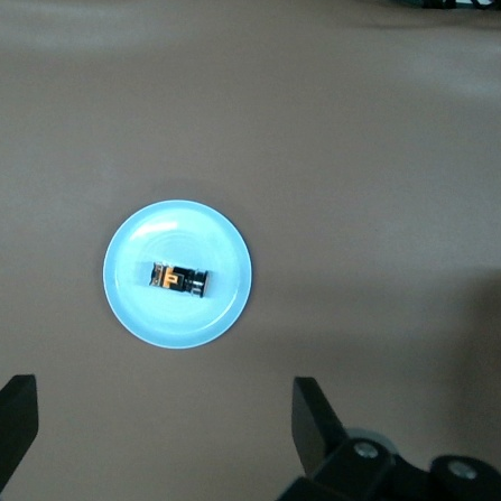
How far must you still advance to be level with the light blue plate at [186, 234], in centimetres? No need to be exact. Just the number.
40
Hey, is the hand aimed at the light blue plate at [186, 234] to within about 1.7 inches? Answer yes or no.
yes
